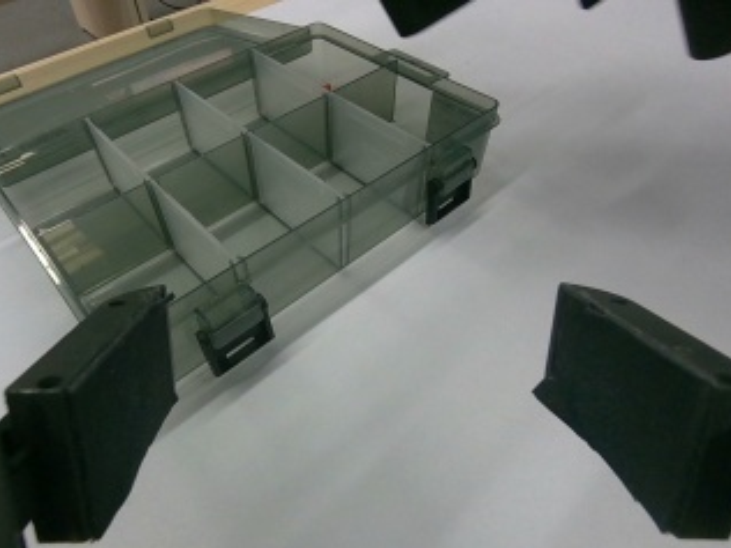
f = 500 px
**Question:** I'd like to know the width of the box latch @ x=234, y=331.
**Answer:** 2.6 cm

